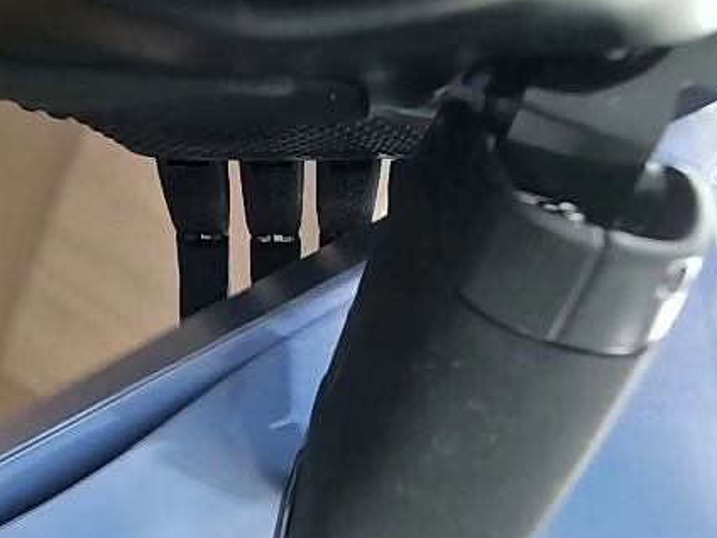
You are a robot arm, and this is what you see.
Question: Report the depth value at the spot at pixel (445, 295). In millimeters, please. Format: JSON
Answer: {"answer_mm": 64}

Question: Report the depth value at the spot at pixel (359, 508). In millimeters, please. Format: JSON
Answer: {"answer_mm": 83}

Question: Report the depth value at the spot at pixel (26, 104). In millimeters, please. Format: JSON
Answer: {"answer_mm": 65}

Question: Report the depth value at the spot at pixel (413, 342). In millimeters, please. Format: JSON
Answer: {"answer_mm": 69}

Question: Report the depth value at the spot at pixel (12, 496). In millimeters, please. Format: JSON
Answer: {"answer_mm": 110}

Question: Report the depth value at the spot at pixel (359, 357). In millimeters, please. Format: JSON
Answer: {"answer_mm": 77}

